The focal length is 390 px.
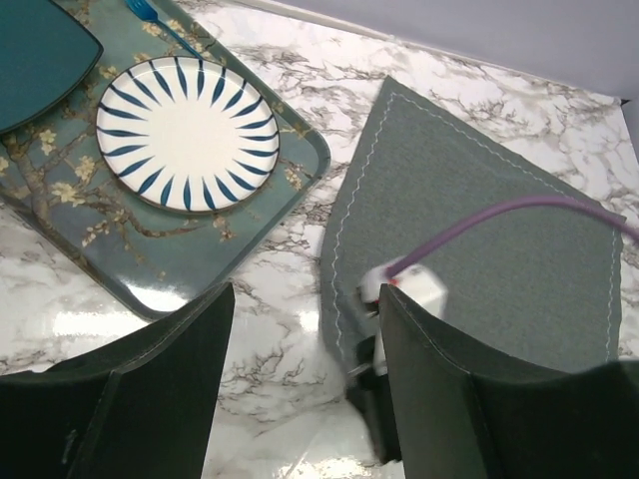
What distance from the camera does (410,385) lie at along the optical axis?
101 mm

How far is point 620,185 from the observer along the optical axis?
28.12 inches

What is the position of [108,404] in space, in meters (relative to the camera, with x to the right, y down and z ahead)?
(-0.035, 0.026, 0.063)

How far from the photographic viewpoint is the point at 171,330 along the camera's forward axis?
0.10 meters

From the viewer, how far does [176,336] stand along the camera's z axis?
93 millimetres

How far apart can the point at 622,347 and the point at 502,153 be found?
1.166 feet

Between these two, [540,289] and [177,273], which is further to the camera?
[540,289]

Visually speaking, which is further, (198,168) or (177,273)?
(198,168)

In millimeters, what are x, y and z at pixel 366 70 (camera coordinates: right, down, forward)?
(68, -266, 595)

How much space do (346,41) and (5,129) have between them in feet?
1.50

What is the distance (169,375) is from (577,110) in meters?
0.88

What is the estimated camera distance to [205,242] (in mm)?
435

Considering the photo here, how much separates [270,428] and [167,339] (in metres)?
0.36

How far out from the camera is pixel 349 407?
1.448 feet

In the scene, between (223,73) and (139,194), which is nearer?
(139,194)

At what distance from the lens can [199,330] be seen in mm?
108

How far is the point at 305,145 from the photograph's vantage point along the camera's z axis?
1.687 feet
